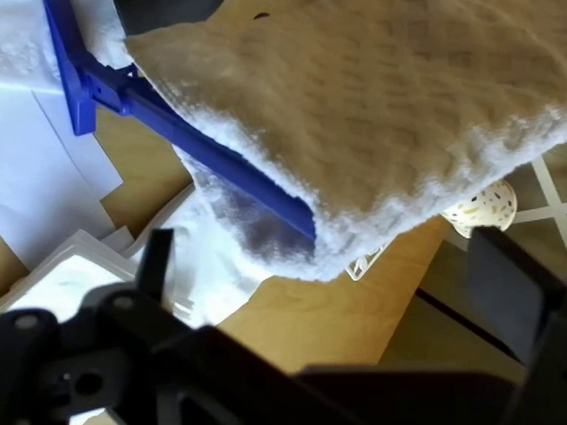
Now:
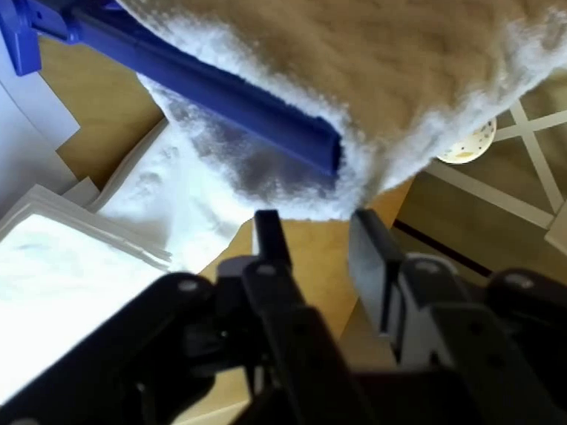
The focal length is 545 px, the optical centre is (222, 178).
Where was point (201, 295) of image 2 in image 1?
on the gripper
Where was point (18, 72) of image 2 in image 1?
[75, 132]
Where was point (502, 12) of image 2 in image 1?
[467, 117]
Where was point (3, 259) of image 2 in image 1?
[44, 292]
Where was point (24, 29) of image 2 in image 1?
[85, 99]
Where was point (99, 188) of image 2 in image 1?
[134, 236]
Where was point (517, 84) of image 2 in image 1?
[484, 176]
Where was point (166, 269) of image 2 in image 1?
[187, 316]
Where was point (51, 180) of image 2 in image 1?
[93, 226]
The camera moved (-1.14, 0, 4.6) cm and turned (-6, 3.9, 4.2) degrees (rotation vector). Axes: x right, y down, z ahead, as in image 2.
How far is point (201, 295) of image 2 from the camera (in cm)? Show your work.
Same point in image 1: it moves with the camera, so can't triangulate
Depth by eye ~ 11.8 cm
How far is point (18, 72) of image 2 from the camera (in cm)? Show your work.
Same point in image 1: (75, 132)
Lens distortion: small
Without the rotation = (75, 132) rotated by (6, -3.9, -4.2) degrees = (27, 85)
Disparity in y = 85 - 72 = 13 px
Pixels from centre = 85 - 178 = -93 px
Depth = (focal length * move down - pixels from centre * move ahead) / disparity = (545 * 0 - (-93) * 4.6) / 13 = (0 - (-427.8)) / 13 = 427.8 / 13 = 32.9 cm
